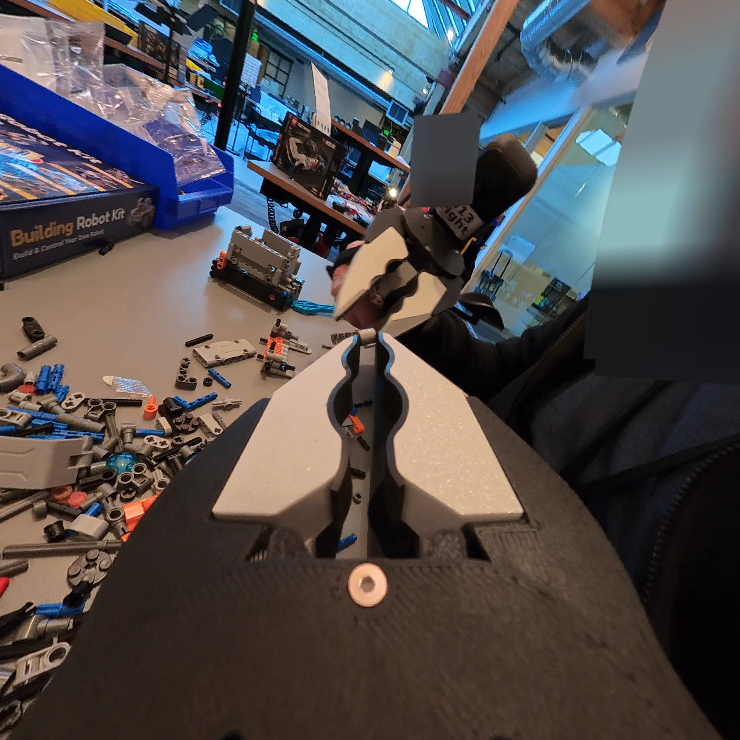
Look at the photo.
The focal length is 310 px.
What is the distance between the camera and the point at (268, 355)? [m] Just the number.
0.31
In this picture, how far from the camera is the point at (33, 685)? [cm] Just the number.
12
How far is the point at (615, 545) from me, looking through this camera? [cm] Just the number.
22
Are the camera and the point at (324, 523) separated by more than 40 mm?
Yes
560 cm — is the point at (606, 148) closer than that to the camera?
Yes
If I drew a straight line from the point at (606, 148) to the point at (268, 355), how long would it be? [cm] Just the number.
459
